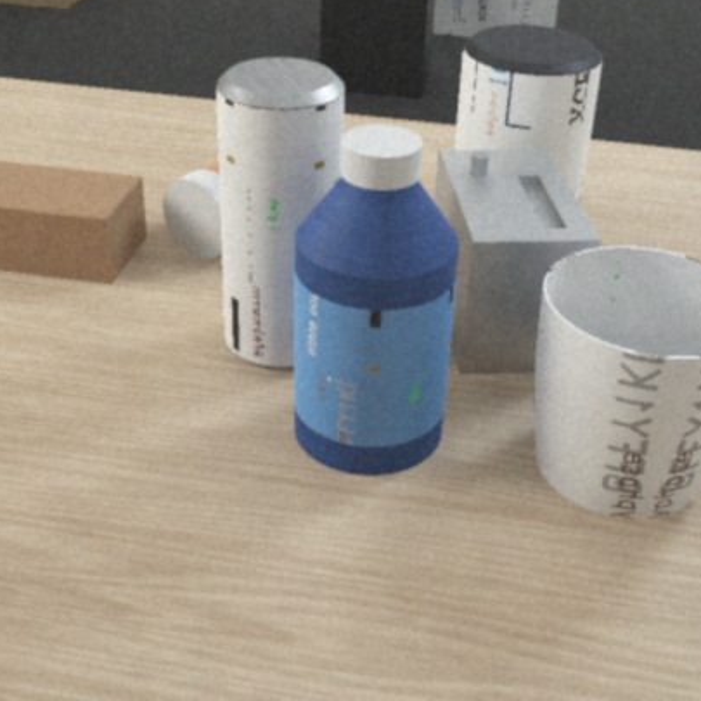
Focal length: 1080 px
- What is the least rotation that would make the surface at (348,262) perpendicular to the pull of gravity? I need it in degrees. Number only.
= 54
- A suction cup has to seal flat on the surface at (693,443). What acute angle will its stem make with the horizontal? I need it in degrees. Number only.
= 5
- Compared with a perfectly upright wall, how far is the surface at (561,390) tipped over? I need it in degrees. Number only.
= 3
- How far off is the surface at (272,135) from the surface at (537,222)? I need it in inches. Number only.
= 5.0
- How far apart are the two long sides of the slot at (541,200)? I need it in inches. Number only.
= 0.4
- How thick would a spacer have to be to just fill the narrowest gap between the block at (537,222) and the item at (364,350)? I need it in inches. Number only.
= 1.1
